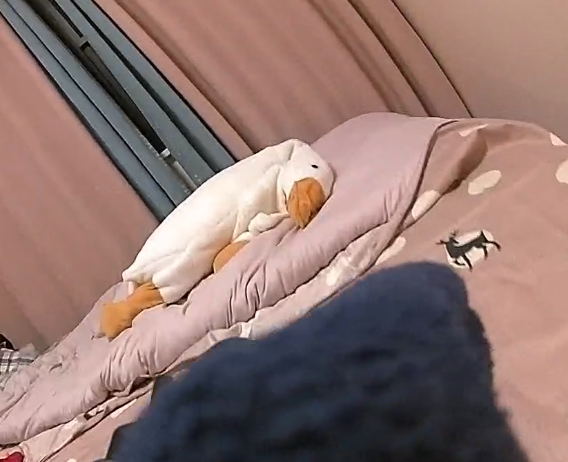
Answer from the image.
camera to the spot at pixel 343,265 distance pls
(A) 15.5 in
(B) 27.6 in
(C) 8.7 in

B

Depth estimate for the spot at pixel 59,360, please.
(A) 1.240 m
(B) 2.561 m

A

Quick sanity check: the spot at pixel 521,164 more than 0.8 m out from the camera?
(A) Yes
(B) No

B

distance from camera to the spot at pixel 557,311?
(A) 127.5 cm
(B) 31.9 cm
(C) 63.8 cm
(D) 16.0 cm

B

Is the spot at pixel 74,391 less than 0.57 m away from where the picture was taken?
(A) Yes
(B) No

B

